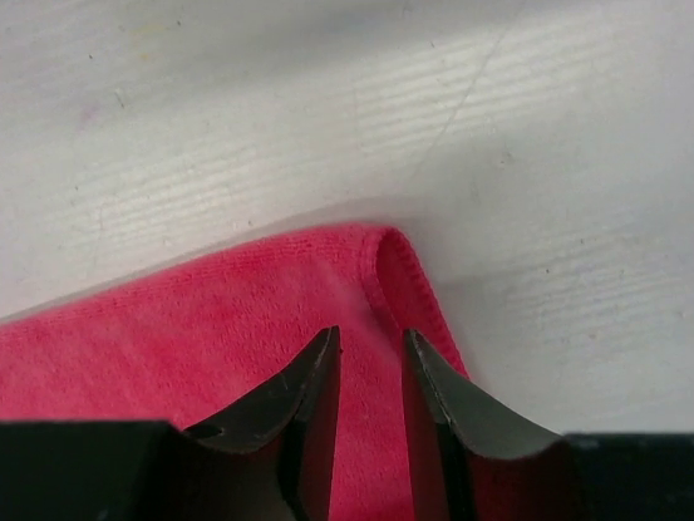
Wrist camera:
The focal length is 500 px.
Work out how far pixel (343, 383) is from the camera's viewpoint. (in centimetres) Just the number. 17.3
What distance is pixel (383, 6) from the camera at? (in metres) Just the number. 0.155
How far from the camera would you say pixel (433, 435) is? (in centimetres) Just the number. 7.6
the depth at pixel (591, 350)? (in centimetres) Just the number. 16.3
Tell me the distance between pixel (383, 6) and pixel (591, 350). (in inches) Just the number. 5.2
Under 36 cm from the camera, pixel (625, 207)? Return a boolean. true
